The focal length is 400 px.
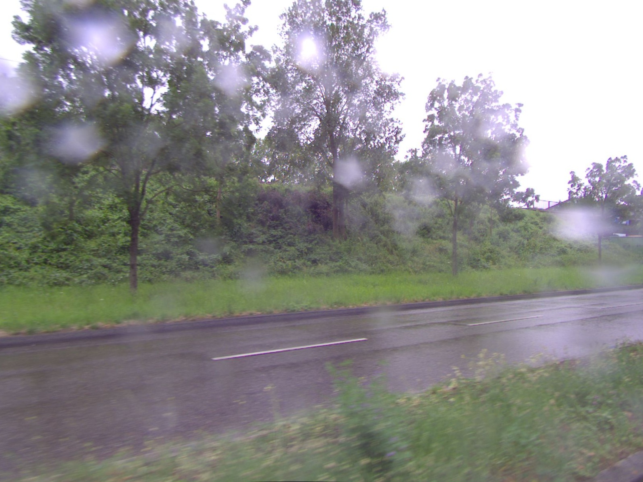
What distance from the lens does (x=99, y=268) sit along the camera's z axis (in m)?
14.0

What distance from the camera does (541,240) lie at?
112 feet

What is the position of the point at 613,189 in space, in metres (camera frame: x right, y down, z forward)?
(18.62, -3.14, 26.45)

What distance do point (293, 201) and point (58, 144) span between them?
15612mm

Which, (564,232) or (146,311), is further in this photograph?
(564,232)

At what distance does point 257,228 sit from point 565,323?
49.7 feet

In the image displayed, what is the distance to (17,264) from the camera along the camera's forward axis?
1341 centimetres

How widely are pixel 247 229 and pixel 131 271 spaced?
9440mm

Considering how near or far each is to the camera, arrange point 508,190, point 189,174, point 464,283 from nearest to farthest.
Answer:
1. point 189,174
2. point 464,283
3. point 508,190

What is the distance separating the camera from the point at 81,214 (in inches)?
657

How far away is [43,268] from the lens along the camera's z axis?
43.5 ft

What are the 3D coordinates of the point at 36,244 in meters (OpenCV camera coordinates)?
(-10.83, 0.14, 14.46)

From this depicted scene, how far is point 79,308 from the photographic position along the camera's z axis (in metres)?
9.36

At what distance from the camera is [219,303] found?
387 inches

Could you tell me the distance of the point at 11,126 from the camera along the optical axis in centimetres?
876

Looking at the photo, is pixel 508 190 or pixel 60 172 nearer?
pixel 60 172

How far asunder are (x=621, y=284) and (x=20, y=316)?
24273mm

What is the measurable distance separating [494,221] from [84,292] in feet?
109

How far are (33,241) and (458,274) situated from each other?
18.4 m

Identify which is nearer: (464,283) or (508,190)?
(464,283)

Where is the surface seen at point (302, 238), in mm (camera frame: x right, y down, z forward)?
(-1107, -148, 22036)

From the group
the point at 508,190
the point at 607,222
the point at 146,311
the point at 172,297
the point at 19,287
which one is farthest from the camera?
the point at 607,222

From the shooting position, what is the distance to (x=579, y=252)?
3298cm
